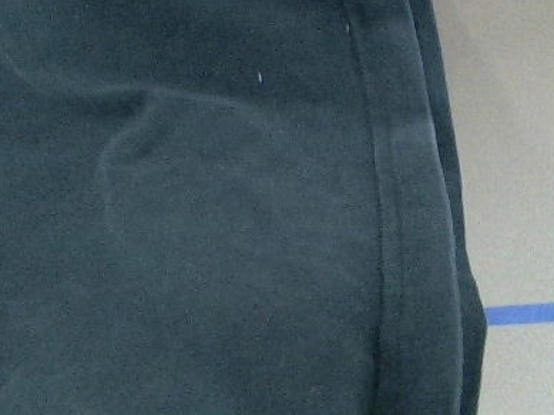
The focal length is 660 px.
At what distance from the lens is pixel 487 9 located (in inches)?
10.02

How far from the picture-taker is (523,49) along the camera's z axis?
0.257m

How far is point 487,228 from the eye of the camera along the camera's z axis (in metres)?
0.287

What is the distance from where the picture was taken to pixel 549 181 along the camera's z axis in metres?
0.274

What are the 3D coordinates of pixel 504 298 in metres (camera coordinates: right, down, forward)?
(0.103, 0.041, 0.298)

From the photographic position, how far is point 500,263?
0.957ft

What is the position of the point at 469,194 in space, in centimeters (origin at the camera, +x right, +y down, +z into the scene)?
(8.2, -0.5, 28.2)

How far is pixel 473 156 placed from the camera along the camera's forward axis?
10.83 inches

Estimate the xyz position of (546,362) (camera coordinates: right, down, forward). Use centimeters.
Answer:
(12.6, 7.3, 30.7)

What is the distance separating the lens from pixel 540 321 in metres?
0.299

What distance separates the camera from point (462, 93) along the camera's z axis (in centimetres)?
26.7

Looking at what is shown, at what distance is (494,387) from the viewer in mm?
318
